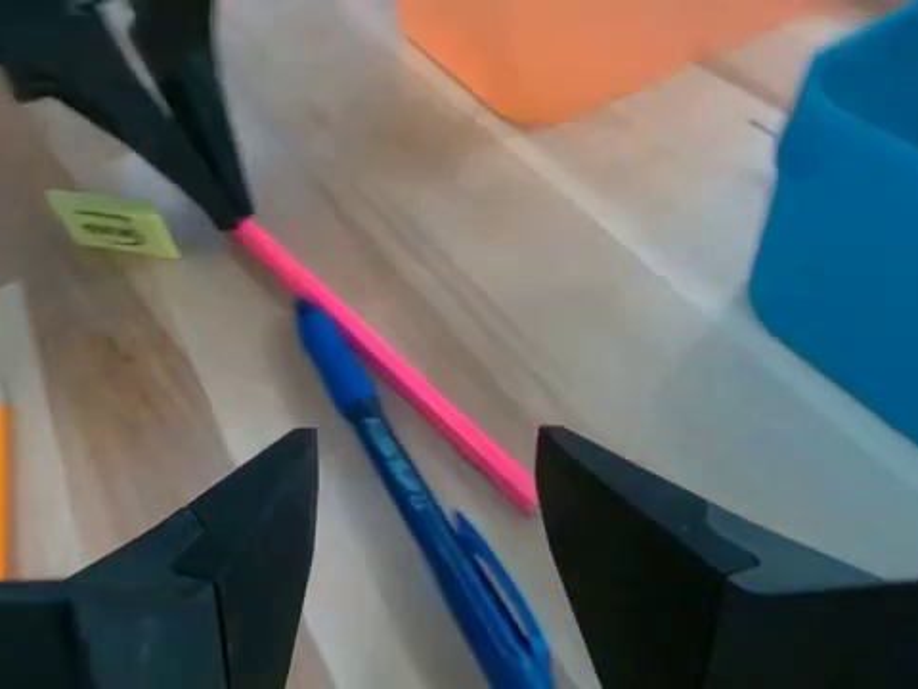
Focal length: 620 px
> I want to point straight at the translucent orange rectangular plastic bin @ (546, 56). In my camera view, up or down?
Up.
> Along the approach direction, how far is the pink pencil @ (461, 431) past the fingertips? Use centimetres. Round it.
5 centimeters.
> Work out how far left or right the pink pencil @ (461, 431) is from the claw. Use centimetres. Round it.
1 centimeter to the right.
> How far is the blue pen from where the picture was taken? Use centimetres. Round it.
13 centimeters.
> If you want to line up with the blue pen, is it a left or a right move?
Right.
